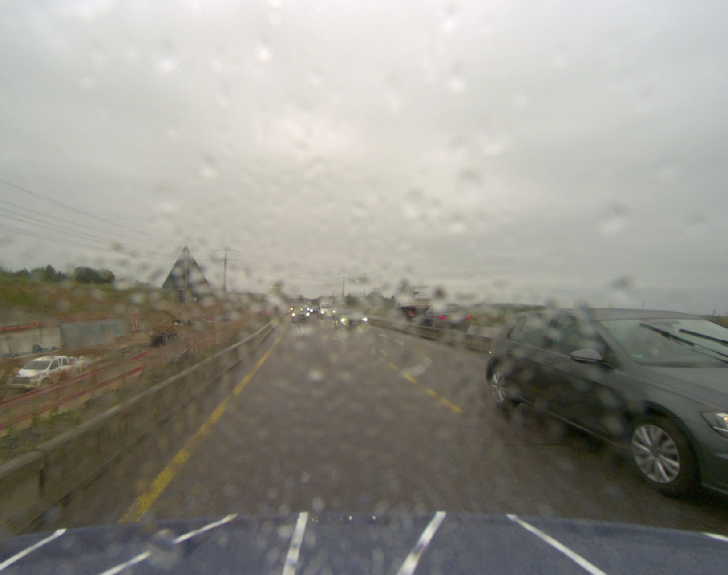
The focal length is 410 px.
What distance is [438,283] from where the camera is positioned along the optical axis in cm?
3679

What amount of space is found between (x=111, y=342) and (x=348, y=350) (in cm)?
4679

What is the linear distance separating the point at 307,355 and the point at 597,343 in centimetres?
909

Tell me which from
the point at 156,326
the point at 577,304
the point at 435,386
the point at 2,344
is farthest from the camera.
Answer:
the point at 156,326

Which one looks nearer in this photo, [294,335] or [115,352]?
[294,335]

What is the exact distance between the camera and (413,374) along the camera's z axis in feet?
32.0

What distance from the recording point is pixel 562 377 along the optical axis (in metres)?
4.77

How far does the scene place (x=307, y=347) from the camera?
636 inches

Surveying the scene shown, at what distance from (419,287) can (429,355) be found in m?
26.1

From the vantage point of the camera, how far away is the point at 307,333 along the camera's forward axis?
936 inches

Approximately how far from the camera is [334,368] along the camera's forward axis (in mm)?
10719

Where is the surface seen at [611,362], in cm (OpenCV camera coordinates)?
(326, 101, 594)

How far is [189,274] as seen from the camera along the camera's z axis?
950 centimetres

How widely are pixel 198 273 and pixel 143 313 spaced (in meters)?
69.5

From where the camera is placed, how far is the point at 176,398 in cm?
573

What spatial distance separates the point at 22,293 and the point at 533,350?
200 feet

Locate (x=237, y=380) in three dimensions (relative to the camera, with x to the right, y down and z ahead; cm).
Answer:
(-288, 212, 878)

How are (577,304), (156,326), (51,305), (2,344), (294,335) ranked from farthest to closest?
(156,326)
(51,305)
(2,344)
(577,304)
(294,335)

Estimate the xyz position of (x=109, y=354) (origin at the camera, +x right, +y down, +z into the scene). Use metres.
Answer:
(-25.76, 6.65, 37.41)

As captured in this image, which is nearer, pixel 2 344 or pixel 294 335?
pixel 294 335

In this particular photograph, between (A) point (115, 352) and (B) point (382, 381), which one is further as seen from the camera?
(A) point (115, 352)

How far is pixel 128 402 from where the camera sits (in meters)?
6.79

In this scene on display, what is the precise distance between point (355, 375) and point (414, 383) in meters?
1.56
